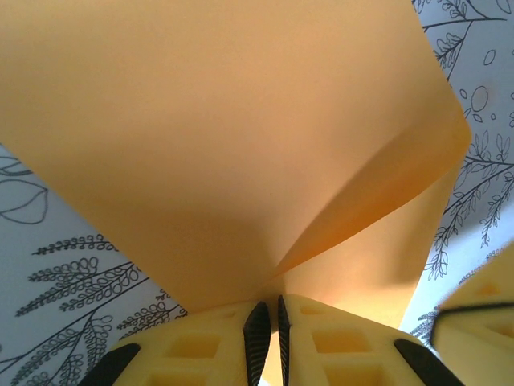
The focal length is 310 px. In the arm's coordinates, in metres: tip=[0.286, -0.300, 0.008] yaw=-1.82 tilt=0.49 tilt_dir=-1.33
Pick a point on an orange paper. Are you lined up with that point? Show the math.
Orange paper: pixel (265, 149)
Spot straight below the gripper: (265, 308)
Error right in the picture ≈ -0.001 m
Error up in the picture ≈ 0.047 m
Picture right, in the arm's axes = (cos(yaw), sin(yaw)) = (cos(-1.82), sin(-1.82)) = (-0.247, -0.969)
Picture up, in the arm's axes = (-sin(yaw), cos(yaw)) = (0.969, -0.247)
Move = error right × picture right + error up × picture up = -0.001 × (-0.247, -0.969) + 0.047 × (0.969, -0.247) = (0.046, -0.011) m
Target = tip + move = (0.286, -0.300) + (0.046, -0.011) = (0.332, -0.311) m
Distance to move = √(0.046² + (-0.011)²) = 0.047 m
Lined up (within 0.02 m)? 0.047 ≥ 0.02, so no
